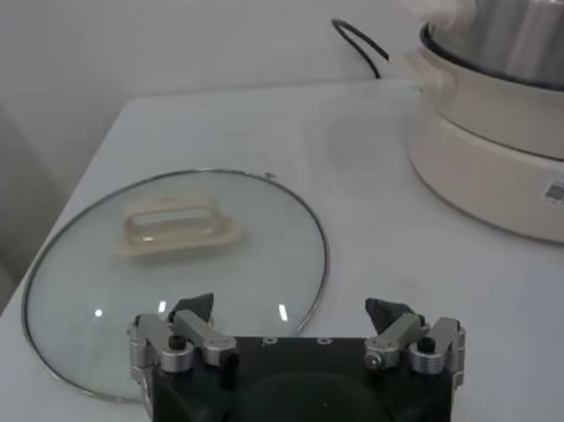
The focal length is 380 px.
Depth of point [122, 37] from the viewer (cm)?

I'd estimate 59.6 cm.

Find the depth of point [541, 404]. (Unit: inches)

I'd say 10.1 in.

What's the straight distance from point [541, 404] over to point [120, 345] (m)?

Around 0.304 m.

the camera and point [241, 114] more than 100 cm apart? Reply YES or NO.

NO

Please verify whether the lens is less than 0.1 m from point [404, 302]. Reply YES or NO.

NO

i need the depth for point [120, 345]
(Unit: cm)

About 29.1 cm.

